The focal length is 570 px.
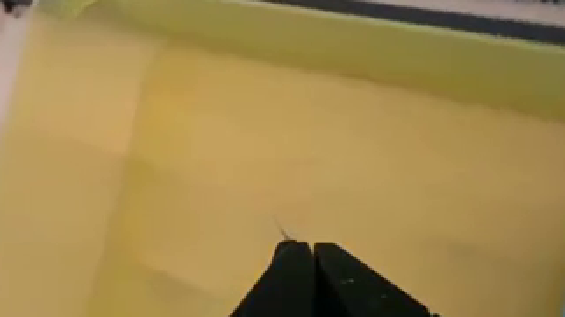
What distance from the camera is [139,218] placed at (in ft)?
0.88

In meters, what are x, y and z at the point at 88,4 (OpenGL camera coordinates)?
(-0.079, 0.063, -0.229)

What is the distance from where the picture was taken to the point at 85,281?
27.6cm

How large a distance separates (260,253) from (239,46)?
8.9 centimetres

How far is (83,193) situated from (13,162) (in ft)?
0.16

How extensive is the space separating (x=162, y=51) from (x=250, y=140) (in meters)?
0.07

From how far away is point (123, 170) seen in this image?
27.4 centimetres

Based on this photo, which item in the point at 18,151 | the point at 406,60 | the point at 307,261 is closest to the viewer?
the point at 307,261

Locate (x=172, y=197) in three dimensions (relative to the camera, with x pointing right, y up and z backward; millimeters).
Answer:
(-51, -18, -262)

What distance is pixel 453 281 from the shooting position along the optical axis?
8.26 inches

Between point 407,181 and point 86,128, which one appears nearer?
point 407,181

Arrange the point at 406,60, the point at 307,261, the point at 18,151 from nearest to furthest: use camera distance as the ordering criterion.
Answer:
the point at 307,261 → the point at 406,60 → the point at 18,151

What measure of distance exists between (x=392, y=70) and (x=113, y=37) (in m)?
0.13

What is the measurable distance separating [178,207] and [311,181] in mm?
67

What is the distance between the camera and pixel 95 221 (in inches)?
10.82

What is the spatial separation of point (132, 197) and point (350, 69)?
12.1 centimetres

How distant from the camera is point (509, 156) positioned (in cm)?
20.5

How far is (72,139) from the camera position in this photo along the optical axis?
0.835ft

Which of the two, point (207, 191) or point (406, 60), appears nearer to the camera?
point (406, 60)

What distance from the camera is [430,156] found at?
0.22 meters

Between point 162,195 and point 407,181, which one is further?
point 162,195

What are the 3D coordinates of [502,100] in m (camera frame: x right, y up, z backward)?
(0.077, 0.020, -0.202)

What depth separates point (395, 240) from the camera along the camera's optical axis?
219mm
